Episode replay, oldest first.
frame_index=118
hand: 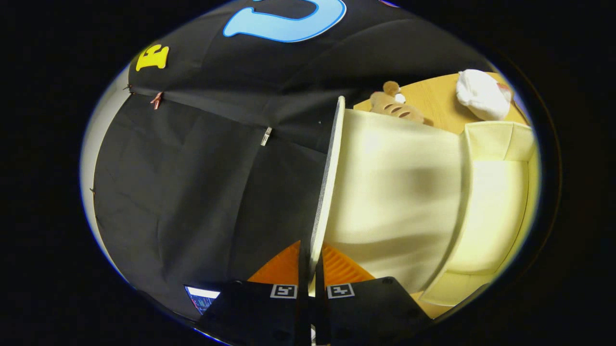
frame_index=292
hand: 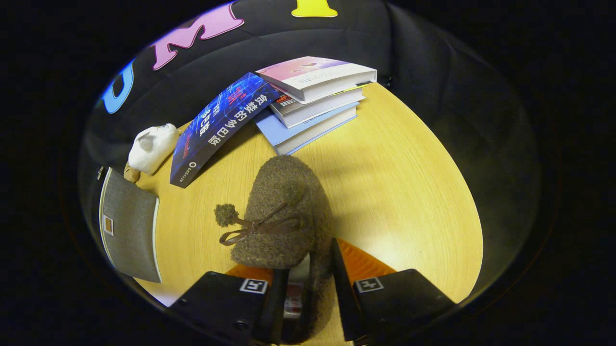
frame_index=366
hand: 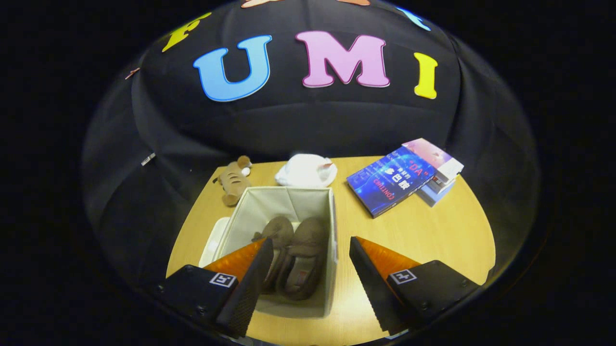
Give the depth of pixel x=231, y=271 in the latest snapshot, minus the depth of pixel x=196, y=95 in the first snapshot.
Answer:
-17.1 inches.
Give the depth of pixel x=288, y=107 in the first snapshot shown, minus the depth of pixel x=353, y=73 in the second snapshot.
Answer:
19.8 inches.
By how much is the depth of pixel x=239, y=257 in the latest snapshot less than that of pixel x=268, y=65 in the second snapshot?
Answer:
10.8 inches.
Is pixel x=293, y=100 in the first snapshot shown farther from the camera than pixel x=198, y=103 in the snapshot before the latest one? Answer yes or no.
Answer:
Yes.
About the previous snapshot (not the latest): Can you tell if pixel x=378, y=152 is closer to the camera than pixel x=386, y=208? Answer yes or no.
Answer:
No.
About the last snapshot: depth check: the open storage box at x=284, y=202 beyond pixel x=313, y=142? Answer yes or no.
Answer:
No.
